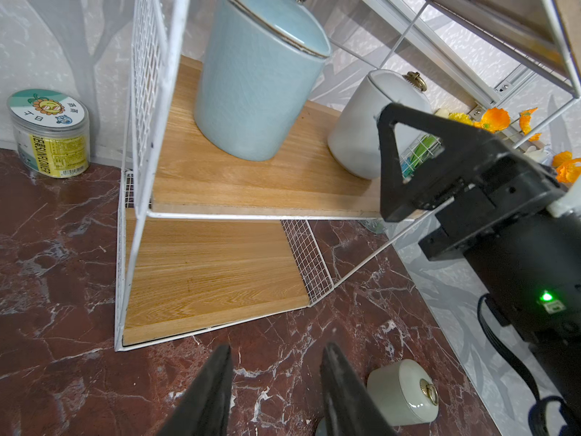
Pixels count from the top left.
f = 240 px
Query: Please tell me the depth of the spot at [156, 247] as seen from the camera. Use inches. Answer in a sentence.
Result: Seen from the camera, the spot at [156, 247] lies at a depth of 14.0 inches.
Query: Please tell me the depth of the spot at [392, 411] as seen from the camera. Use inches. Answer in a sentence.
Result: Seen from the camera, the spot at [392, 411] lies at a depth of 14.9 inches.
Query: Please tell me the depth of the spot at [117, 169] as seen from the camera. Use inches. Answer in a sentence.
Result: Seen from the camera, the spot at [117, 169] lies at a depth of 16.0 inches.
